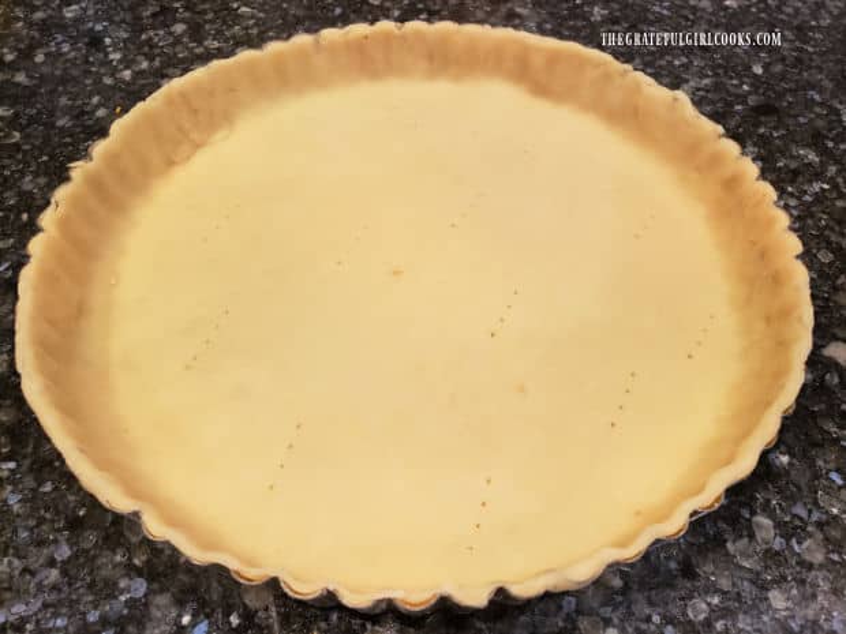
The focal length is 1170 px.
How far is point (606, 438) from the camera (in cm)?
37.9
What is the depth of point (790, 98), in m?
0.519
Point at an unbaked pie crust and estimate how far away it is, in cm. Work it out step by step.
Position in the image: (415, 312)
Opposite edges: (17, 323), (808, 307)
Size in pixels = sqrt((808 - 17)^2 + (323 - 307)^2) = 791 px
Actual size: about 27.5 cm
Distance from the camera = focal length * actual size / size in pixels = 1170 * 27.5 / 791 = 40.7 cm
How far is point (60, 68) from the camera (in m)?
0.526
